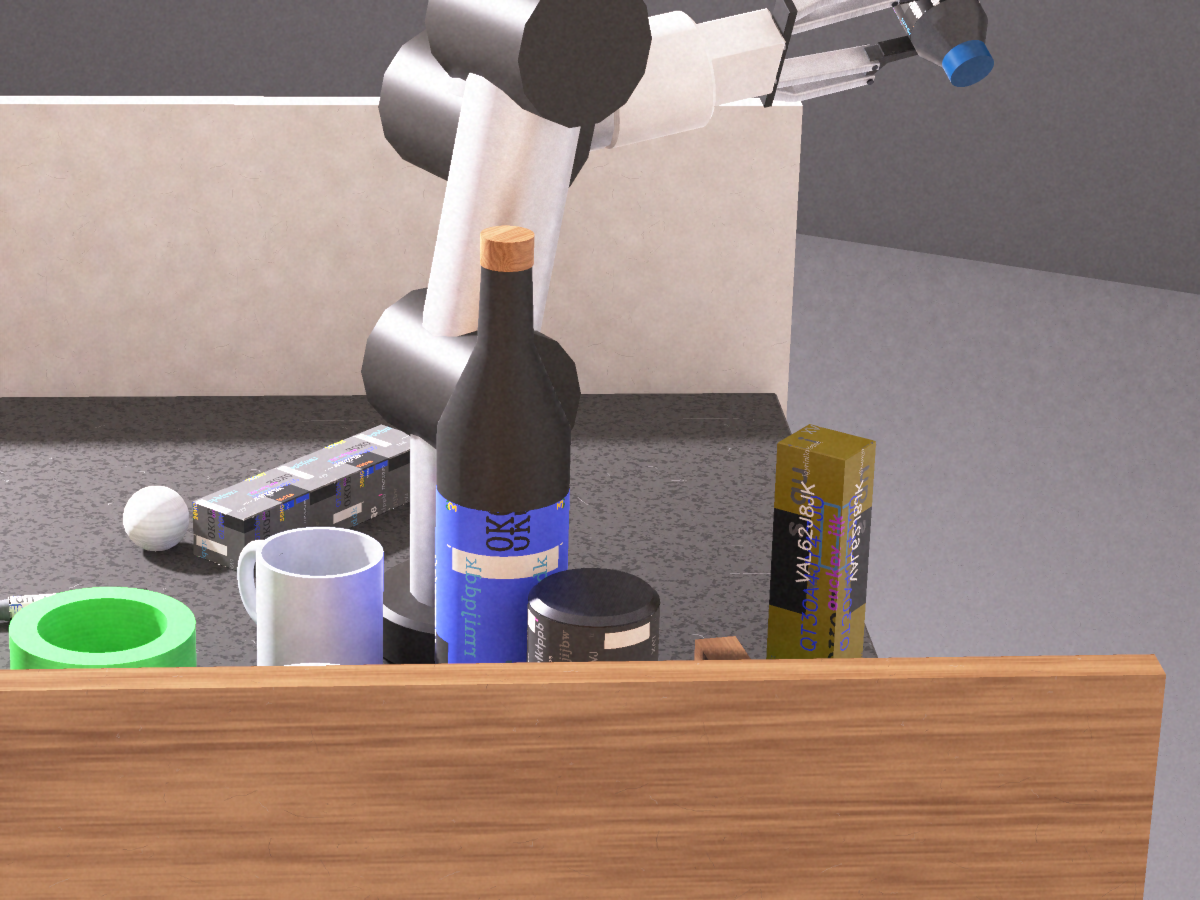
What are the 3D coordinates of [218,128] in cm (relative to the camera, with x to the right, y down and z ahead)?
(-27.4, -23.1, 230.0)

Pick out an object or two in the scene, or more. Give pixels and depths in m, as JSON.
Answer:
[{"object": "box", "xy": [306, 494], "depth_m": 2.096}]

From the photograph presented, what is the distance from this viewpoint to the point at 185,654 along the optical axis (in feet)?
6.118

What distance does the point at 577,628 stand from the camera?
1760 mm

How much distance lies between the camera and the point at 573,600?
1.780 metres

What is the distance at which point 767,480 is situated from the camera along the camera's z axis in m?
2.240

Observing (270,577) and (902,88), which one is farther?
(902,88)

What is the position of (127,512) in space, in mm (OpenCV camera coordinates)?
(-307, 41, 2082)

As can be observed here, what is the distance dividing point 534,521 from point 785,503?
15.2cm

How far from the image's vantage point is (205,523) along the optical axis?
2077 millimetres

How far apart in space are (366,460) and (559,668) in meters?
0.824

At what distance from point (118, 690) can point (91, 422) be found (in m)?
1.014

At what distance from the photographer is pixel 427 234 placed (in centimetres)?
234.3

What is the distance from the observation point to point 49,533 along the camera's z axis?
2.120 m

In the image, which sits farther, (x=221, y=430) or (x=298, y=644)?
(x=221, y=430)

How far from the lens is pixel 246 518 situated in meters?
2.055

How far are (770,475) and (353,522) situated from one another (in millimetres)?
305

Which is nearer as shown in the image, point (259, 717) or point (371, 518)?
point (259, 717)
